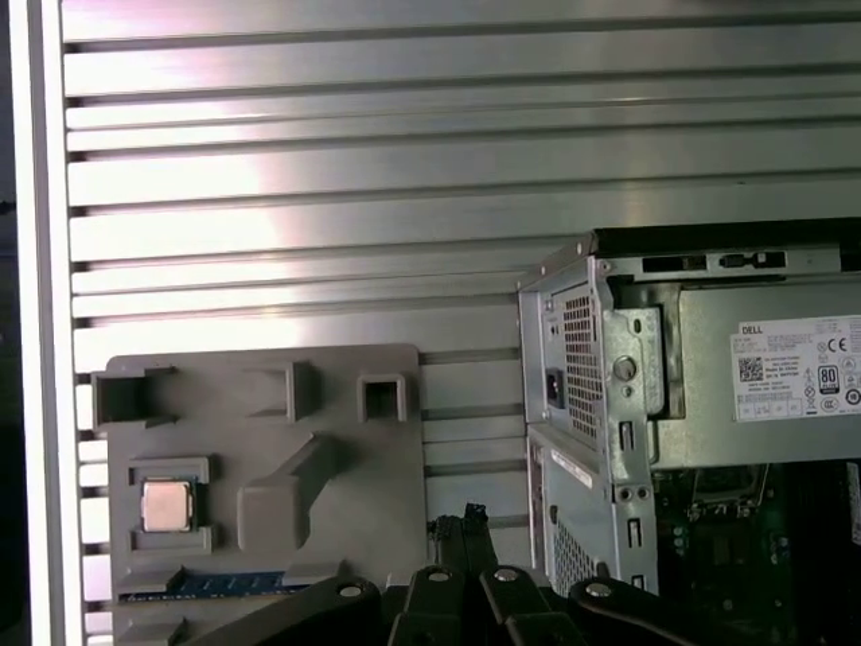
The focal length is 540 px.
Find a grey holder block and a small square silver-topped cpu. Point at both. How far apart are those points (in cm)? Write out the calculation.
Grey holder block: at (273, 505), depth ~ 23.2 cm
Small square silver-topped cpu: at (166, 498), depth ~ 35.4 cm
Gap in the image plane ~ 11.4 cm
Depth gap = 35.4 - 23.2 = 12.2 cm
Distance = sqrt(gap in the image plane**2 + depth gap**2) = sqrt(11.4**2 + 12.2**2) = 16.7 cm
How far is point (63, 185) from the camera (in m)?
0.380
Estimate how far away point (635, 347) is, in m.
0.213
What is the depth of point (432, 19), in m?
0.389
